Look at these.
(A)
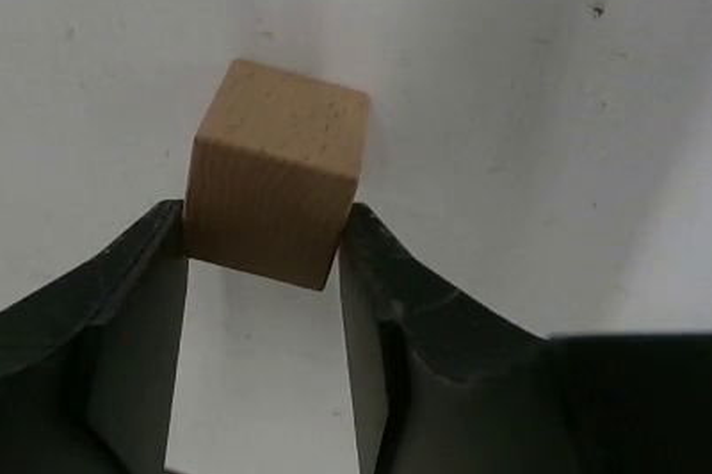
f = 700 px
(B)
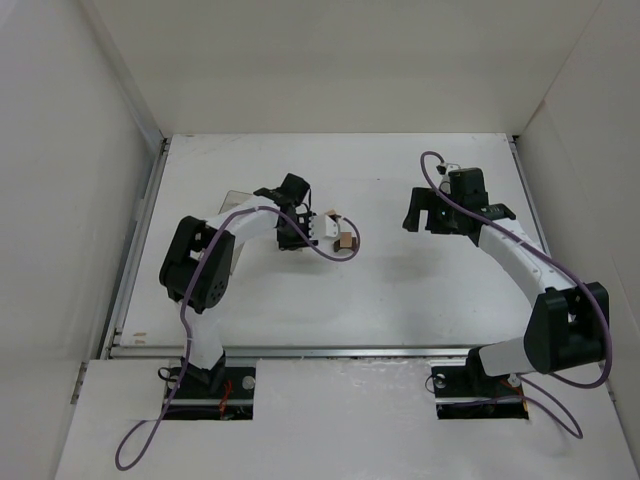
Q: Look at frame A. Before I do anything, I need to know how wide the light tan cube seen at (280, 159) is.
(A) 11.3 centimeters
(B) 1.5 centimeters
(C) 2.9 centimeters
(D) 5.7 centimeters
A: C
